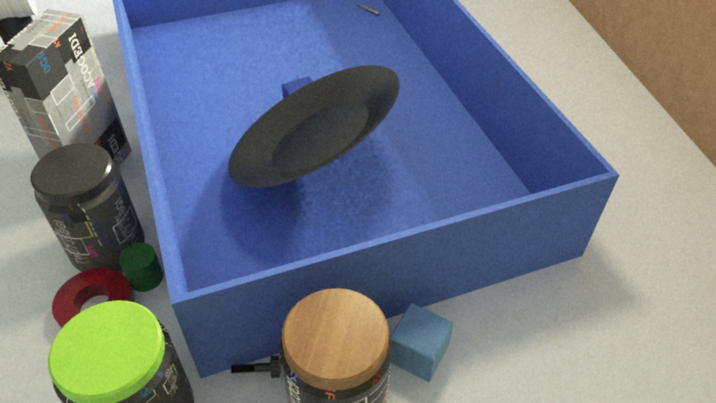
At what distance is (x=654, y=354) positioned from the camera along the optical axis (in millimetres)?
563

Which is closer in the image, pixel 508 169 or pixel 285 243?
pixel 285 243

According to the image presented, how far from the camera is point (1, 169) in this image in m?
0.719

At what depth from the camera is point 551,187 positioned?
0.650m

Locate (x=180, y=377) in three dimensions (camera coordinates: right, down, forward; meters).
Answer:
(-0.139, 0.138, 0.481)

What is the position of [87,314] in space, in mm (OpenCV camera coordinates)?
(-201, 84, 454)

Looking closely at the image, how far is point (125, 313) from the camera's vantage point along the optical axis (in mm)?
454

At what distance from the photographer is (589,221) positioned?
592 mm

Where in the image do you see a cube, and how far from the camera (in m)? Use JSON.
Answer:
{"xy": [420, 341], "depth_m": 0.522}

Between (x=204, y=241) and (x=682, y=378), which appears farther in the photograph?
(x=204, y=241)

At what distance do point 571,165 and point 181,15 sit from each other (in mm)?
630

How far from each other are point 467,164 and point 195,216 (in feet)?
1.049

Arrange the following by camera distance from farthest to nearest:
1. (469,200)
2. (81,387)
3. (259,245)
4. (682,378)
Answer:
(469,200), (259,245), (682,378), (81,387)

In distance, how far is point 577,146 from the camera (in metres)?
0.590

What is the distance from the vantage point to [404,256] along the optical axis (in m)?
0.521

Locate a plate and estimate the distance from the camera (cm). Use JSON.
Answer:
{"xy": [313, 126], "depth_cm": 69.5}

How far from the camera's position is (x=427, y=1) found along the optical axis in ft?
2.705

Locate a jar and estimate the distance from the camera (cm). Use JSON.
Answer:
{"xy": [86, 205], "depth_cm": 54.6}

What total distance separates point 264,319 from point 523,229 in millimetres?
245

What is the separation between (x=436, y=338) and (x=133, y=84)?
400 mm
